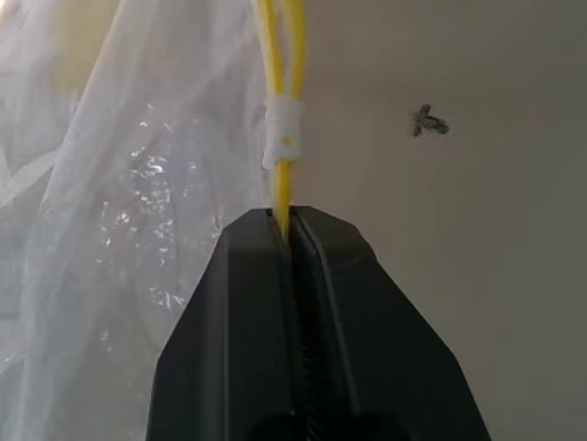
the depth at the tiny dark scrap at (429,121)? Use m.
approximately 0.120 meters
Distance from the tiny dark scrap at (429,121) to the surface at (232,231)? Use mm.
approximately 54 millimeters
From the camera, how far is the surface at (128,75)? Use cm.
approximately 16.1 centimeters
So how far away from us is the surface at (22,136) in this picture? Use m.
approximately 0.197 meters
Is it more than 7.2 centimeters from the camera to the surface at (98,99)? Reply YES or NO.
YES
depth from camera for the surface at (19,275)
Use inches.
approximately 6.8 inches
